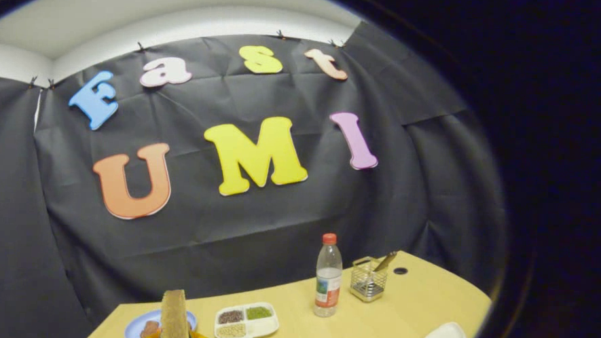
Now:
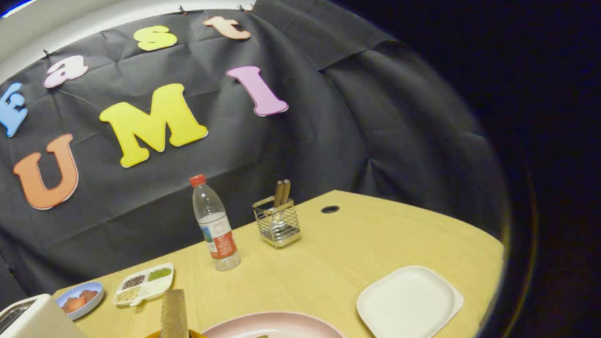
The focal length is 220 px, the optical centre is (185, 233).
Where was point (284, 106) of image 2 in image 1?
[375, 162]
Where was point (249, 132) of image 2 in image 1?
[343, 183]
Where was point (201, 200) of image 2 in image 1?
[328, 255]
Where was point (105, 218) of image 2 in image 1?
[193, 242]
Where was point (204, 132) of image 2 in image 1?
[304, 175]
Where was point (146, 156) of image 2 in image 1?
[246, 188]
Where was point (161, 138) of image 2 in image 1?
[264, 173]
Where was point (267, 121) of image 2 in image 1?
[358, 174]
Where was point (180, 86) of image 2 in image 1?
[288, 121]
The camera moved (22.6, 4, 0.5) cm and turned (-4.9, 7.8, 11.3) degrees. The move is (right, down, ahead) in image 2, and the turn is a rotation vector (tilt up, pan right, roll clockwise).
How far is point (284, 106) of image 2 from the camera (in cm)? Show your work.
Same point in image 1: (375, 162)
Lens distortion: too large to triangulate
Depth by eye ~ 69.7 cm
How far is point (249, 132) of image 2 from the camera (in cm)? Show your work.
Same point in image 1: (343, 183)
Lens distortion: too large to triangulate
Depth by eye ~ 74.3 cm
